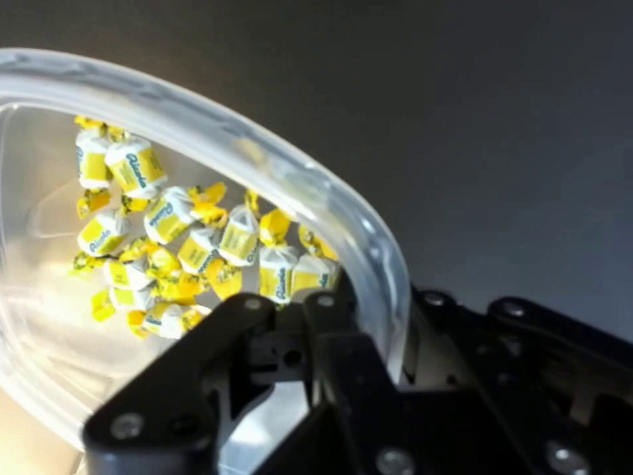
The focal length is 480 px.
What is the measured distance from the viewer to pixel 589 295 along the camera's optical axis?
0.383 metres

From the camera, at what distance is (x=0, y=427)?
297.7 centimetres

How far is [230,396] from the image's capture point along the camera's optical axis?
10.2cm

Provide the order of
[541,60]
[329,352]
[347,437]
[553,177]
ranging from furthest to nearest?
[553,177] → [541,60] → [329,352] → [347,437]

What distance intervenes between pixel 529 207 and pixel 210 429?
282 mm

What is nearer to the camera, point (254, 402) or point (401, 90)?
point (254, 402)

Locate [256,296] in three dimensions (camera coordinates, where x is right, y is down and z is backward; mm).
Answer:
(-16, 15, -125)

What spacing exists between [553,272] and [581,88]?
161 millimetres

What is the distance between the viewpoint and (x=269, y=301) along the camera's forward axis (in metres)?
0.125

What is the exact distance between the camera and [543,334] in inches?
4.55

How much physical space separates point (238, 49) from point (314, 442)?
22.0 centimetres

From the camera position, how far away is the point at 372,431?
7.5 centimetres

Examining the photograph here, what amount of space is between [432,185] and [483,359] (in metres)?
0.225

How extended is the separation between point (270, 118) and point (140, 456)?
0.774 feet

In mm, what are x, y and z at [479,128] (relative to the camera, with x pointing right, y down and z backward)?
(88, -60, -272)

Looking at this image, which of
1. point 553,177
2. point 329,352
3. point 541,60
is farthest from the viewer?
point 553,177

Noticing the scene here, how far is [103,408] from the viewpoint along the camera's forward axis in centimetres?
8.6

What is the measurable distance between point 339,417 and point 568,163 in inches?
9.87

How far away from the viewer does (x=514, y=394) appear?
8.8 centimetres

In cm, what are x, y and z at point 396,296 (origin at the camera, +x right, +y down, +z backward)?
(2.2, 1.7, -13.9)

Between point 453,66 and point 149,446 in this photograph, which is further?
point 453,66

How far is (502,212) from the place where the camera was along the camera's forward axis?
0.324 m
